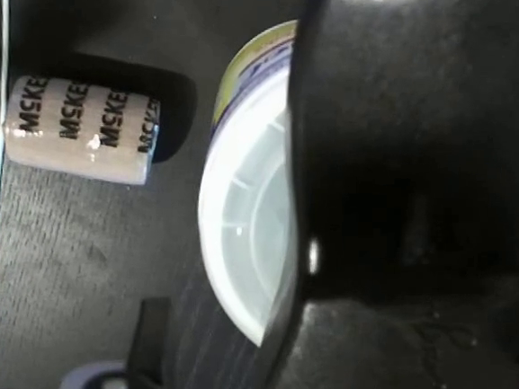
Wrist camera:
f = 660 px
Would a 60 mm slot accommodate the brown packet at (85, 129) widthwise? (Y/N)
Y.

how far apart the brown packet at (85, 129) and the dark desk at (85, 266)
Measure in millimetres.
114 mm or so.

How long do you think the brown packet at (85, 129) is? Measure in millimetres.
Roughly 79 mm.

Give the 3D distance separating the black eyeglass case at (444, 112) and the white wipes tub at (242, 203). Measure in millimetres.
Approximately 66 mm.

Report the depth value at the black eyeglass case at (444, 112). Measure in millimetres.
Roughly 141 mm.

